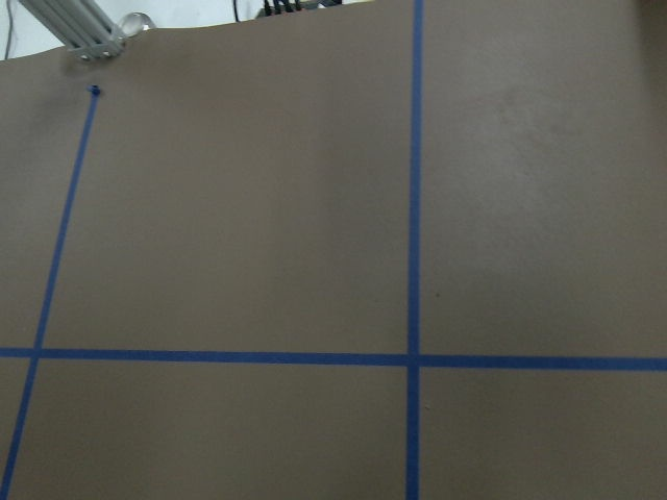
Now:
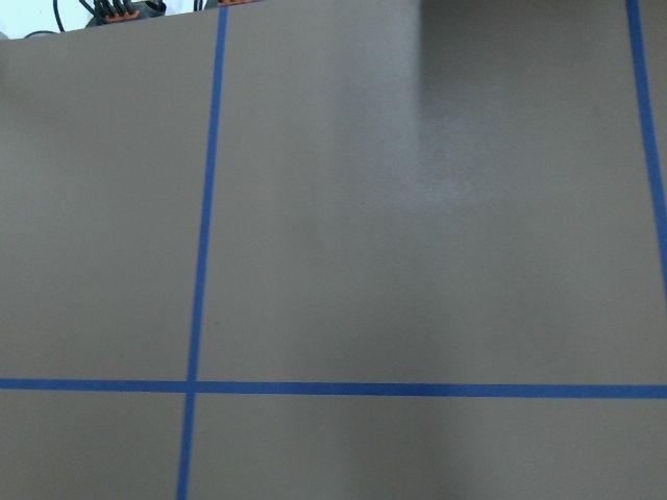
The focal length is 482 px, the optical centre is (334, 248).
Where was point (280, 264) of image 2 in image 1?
[503, 235]
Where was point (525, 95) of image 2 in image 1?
out of view
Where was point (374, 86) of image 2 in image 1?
[590, 61]
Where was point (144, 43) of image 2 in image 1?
[334, 28]
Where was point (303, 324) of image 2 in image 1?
[536, 297]
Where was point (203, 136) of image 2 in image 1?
[404, 113]
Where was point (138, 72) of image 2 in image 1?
[329, 54]
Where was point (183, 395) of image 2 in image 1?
[402, 369]
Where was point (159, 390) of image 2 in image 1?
[374, 364]
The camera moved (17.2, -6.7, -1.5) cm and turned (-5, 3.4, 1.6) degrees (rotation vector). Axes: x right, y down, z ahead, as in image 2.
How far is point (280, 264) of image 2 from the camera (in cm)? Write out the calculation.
Match in image 1: (503, 235)
Lens distortion: small
With the camera's turn undone = (503, 235) rotated by (5, -3.4, -1.6) degrees = (471, 189)
Parallax in x = 471 − 280 = 191 px
Pixels from centre = 471 − 334 = 137 px
Depth = (focal length × move right − pixels from centre × move ahead) / parallax = (482 × 17.2 − 137 × (-1.5)) / 191 = (8290.4 − (-205.5)) / 191 = 8495.9 / 191 = 44.5 cm
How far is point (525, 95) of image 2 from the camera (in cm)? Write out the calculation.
Match in image 1: out of view, so can't triangulate
Depth by eye ≈ 43.7 cm
